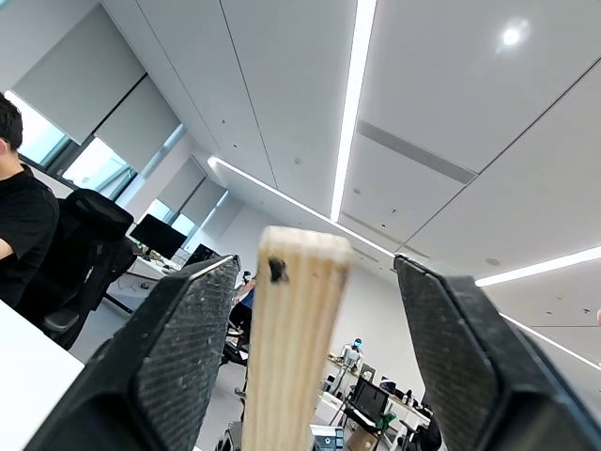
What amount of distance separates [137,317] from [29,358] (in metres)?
0.797

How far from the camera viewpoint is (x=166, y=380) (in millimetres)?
58

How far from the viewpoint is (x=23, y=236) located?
2.889ft

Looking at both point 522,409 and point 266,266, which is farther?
point 266,266

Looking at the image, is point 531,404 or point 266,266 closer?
point 531,404

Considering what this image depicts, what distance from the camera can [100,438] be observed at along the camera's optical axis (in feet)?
0.154

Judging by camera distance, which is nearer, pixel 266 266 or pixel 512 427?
pixel 512 427

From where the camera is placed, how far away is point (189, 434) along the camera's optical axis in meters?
0.068

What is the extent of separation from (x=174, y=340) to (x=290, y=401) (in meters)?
0.049

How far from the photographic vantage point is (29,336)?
0.661 m

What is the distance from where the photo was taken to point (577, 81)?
59.73 inches

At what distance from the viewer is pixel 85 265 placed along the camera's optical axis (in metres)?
1.332

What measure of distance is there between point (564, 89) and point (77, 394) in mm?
2308

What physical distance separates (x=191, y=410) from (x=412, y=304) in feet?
0.218

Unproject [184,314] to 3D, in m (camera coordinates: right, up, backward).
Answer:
(-0.029, -0.016, -0.066)

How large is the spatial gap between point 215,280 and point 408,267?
0.198 feet

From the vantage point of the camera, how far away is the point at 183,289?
0.068 metres

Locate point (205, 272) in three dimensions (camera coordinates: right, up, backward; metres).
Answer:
(-0.029, -0.008, -0.079)

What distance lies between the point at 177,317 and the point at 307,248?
0.033m

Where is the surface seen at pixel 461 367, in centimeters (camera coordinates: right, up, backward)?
(3.1, -2.5, -5.9)

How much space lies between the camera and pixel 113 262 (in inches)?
55.37
